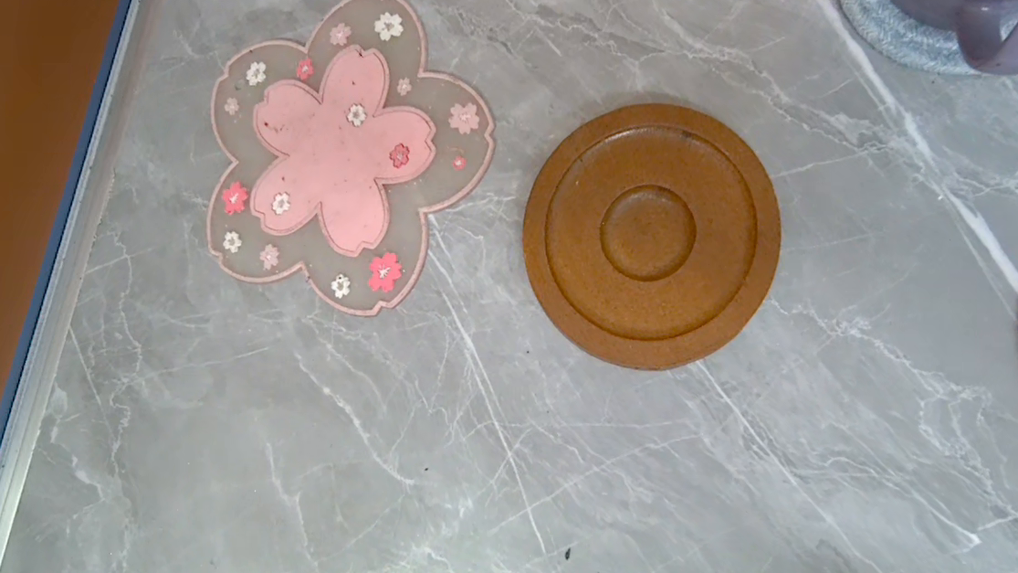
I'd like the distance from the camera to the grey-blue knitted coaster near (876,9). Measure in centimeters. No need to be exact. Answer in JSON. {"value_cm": 26}
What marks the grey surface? It has pale, marble-like veins running across it.
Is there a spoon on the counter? No, there isn't.
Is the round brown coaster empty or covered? Empty, nothing on it.
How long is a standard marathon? About 42.2 kilometres
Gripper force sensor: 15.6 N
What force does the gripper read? 15.6 N
